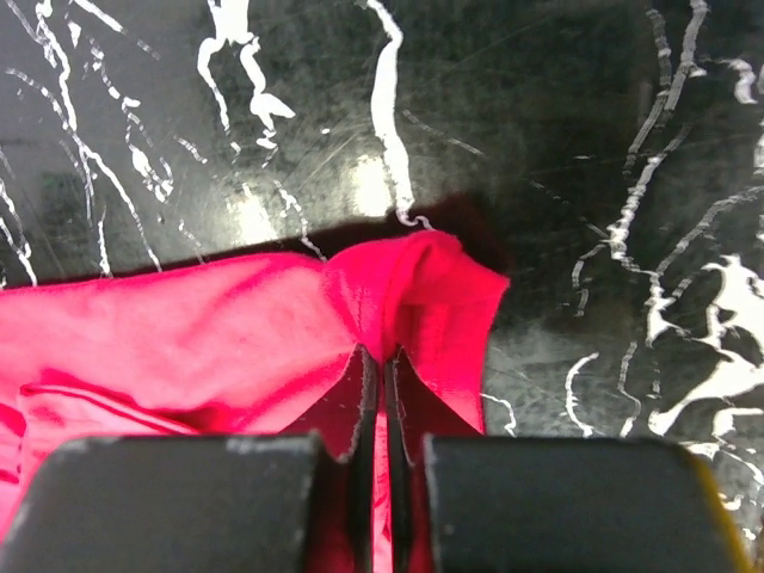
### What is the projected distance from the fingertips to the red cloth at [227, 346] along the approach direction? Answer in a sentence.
Measured along the approach axis, the fingertips are short of the red cloth by 0.013 metres.

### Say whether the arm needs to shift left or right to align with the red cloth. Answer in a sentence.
To line up with the red cloth, the gripper must shift left.

